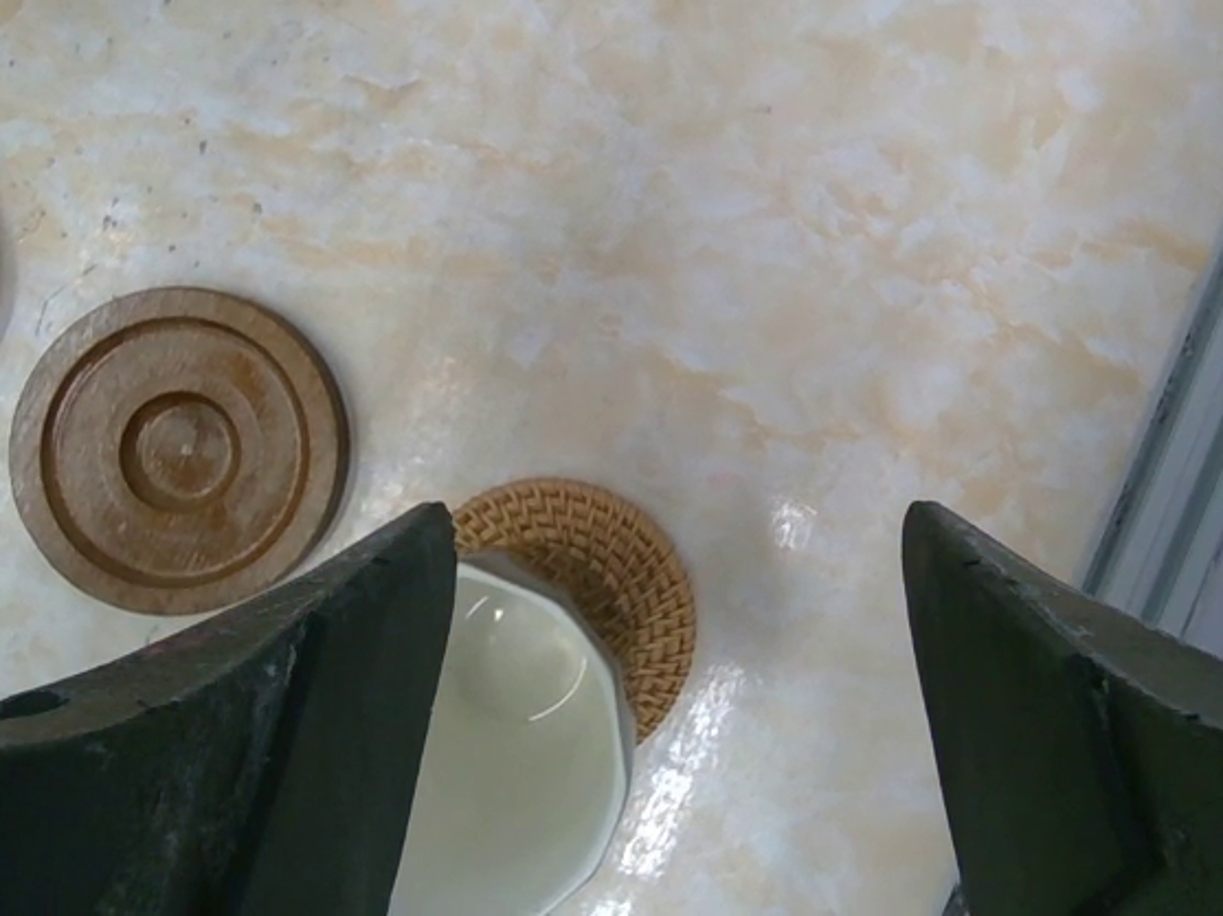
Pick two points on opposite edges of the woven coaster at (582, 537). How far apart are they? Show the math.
Physical span ≈ 8.9 cm
Edge pixels: (506, 485), (688, 673)
Apparent span = sqrt((688 - 506)^2 + (673 - 485)^2) = 262 px
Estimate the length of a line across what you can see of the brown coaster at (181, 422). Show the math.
Physical span ≈ 11.2 cm
Edge pixels: (12, 451), (345, 451)
Apparent span = 345 - 12 = 333 px
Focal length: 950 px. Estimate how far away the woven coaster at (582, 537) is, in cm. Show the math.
Depth = focal length * physical span / apparent span = 950 * 8.9 / 262 = 32.3 cm
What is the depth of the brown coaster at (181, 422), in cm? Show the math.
Depth = focal length * physical span / apparent span = 950 * 11.2 / 333 = 32.0 cm
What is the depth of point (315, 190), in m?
0.330
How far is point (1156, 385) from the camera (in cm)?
33.7
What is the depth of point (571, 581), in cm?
32.1
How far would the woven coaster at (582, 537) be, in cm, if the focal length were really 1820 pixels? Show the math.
Depth = focal length * physical span / apparent span = 1820 * 8.9 / 262 = 61.8 cm
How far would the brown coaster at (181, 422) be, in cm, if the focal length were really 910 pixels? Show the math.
Depth = focal length * physical span / apparent span = 910 * 11.2 / 333 = 30.6 cm
